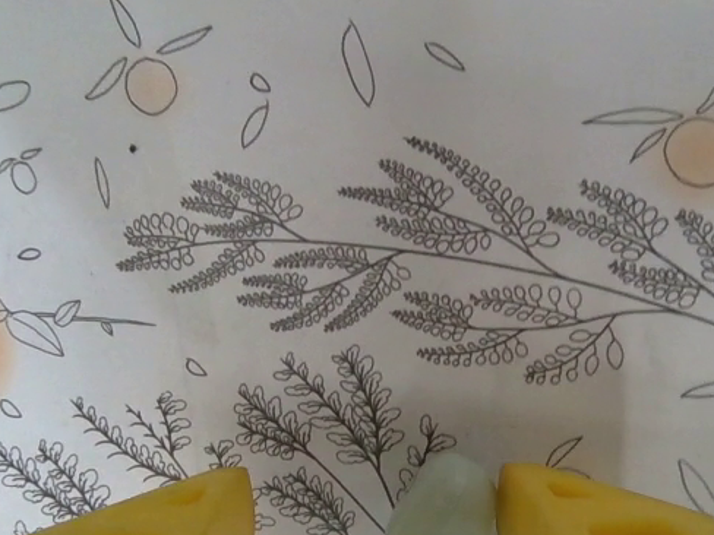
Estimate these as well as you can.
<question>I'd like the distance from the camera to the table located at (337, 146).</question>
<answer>94 mm</answer>
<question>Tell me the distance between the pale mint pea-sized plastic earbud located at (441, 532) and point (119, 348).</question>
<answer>65 mm</answer>
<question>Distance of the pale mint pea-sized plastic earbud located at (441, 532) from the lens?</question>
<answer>94 mm</answer>
